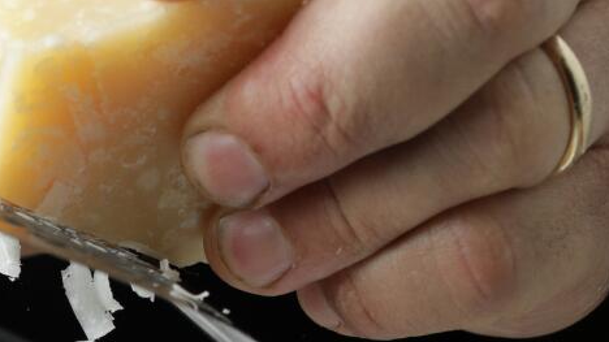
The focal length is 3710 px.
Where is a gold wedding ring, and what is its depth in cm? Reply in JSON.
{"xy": [574, 99], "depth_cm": 58.4}
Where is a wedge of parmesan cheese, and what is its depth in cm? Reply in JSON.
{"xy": [94, 43], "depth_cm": 54.3}
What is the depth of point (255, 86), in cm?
55.6
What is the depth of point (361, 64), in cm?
54.9
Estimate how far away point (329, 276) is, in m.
0.603
